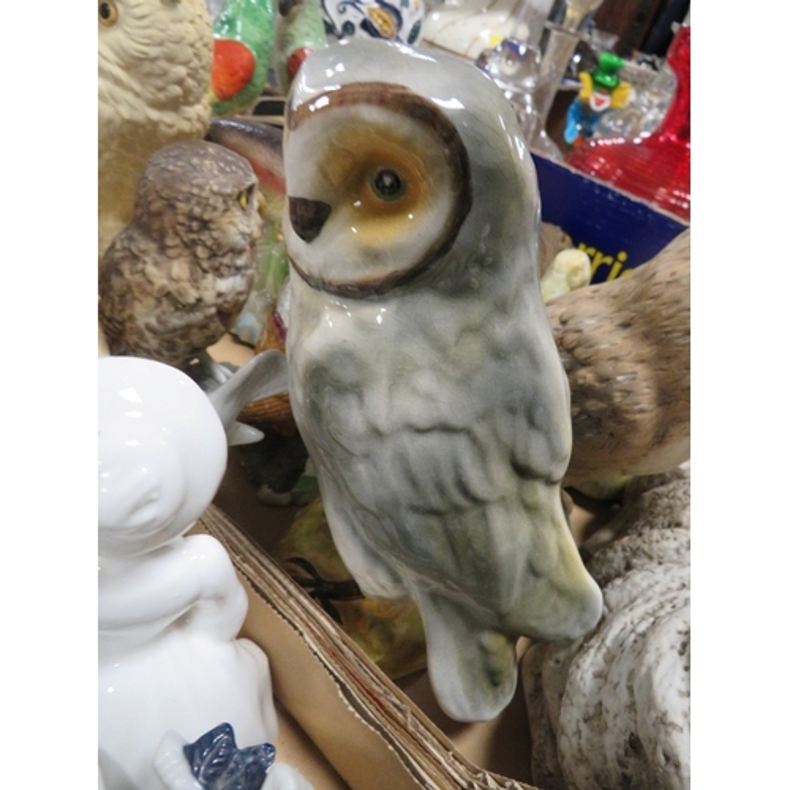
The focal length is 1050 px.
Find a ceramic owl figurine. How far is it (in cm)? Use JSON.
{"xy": [430, 356], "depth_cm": 38.7}
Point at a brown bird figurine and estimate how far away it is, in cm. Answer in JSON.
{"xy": [629, 370], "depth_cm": 51.4}
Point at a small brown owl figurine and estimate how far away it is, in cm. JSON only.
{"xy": [182, 255], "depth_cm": 48.5}
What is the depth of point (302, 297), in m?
0.41
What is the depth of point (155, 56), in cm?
55.4
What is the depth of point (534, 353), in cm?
39.1
